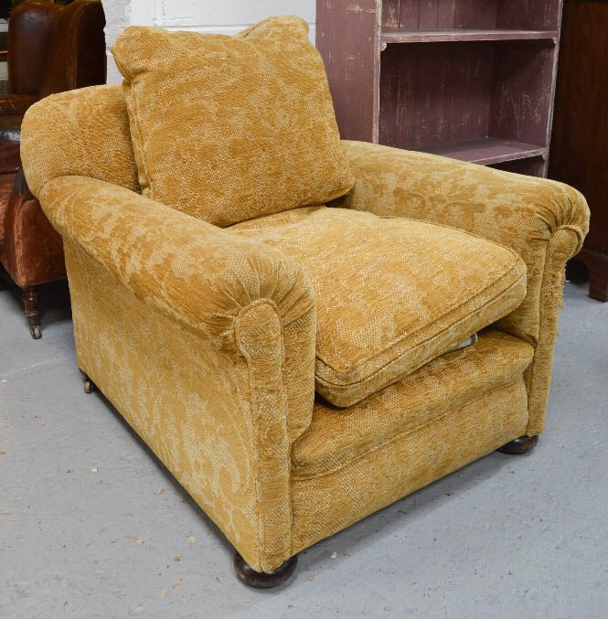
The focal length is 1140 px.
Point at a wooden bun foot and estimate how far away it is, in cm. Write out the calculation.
Position in the image: (262, 576)
Opposite edges: (234, 570), (293, 572)
Size in the image = √((293 − 234)² + (572 − 570)²) = 59 px
Real size ≈ 10.6 cm
Distance from the camera = focal length × real size ÷ size in the image = 1140 × 10.6 ÷ 59 = 204.8 cm
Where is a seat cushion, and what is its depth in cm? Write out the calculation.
Position in the image: (389, 291)
Opposite edges: (230, 228), (516, 304)
Size in the image = √((516 − 230)² + (304 − 228)²) = 296 px
Real size ≈ 55.0 cm
Distance from the camera = focal length × real size ÷ size in the image = 1140 × 55.0 ÷ 296 = 211.8 cm
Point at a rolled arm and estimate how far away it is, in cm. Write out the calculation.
Position in the image: (489, 218)
Opposite edges: (346, 141), (560, 300)
Size in the image = √((560 − 346)² + (300 − 141)²) = 267 px
Real size ≈ 54.2 cm
Distance from the camera = focal length × real size ÷ size in the image = 1140 × 54.2 ÷ 267 = 231.4 cm
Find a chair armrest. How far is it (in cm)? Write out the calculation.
Position in the image: (215, 342)
Opposite edges: (100, 180), (289, 553)
Size in the image = √((289 − 100)² + (553 − 180)²) = 418 px
Real size ≈ 71.7 cm
Distance from the camera = focal length × real size ÷ size in the image = 1140 × 71.7 ÷ 418 = 195.5 cm
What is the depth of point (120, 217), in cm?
205.1
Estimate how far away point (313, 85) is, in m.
2.479
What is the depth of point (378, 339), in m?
2.010
